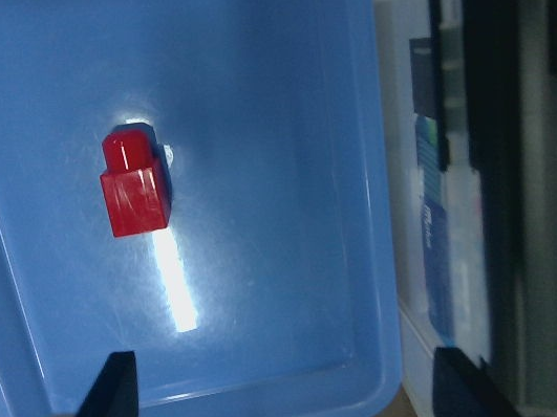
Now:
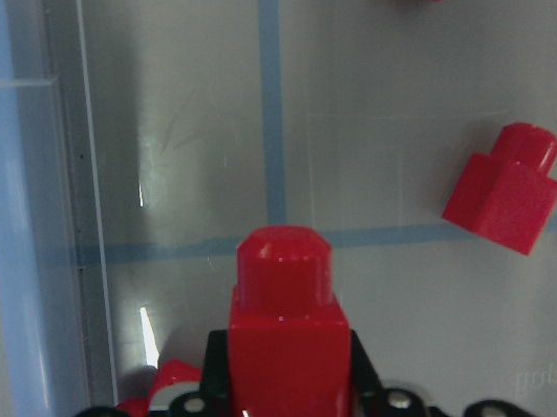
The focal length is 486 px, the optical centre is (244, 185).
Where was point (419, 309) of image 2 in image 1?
out of view
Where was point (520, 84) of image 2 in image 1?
out of view
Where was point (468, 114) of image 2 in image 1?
out of view
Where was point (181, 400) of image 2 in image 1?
on the gripper
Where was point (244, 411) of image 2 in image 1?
on the gripper
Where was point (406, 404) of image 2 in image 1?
on the gripper
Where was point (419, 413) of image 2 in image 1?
on the gripper
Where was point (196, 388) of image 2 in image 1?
on the gripper
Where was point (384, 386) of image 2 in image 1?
on the gripper
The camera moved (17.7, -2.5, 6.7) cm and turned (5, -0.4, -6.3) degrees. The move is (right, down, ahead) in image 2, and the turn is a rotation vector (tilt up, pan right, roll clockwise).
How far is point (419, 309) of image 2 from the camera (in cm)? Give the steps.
In image 1: out of view, so can't triangulate
Depth by eye ≈ 26.2 cm
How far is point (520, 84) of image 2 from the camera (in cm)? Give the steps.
In image 1: out of view, so can't triangulate
Depth by eye ≈ 24.4 cm
